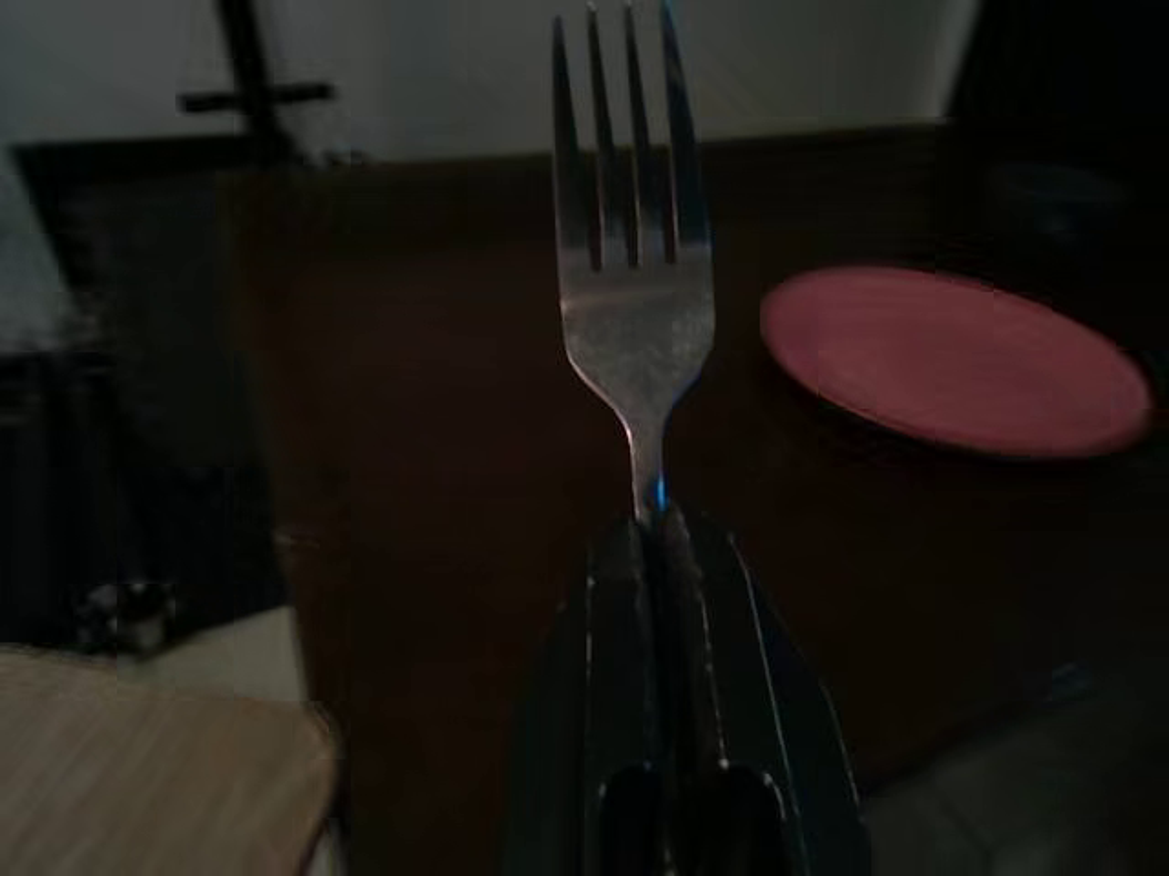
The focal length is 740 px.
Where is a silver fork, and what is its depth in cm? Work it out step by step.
Pixel: (631, 238)
Edge pixels: (560, 268), (709, 260)
Apparent size = √((709 − 560)² + (268 − 260)²) = 149 px
Actual size ≈ 2.5 cm
Distance = focal length × actual size ÷ apparent size = 740 × 2.5 ÷ 149 = 12.4 cm
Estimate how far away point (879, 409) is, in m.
0.35
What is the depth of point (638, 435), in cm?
11.4
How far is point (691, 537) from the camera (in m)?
0.09
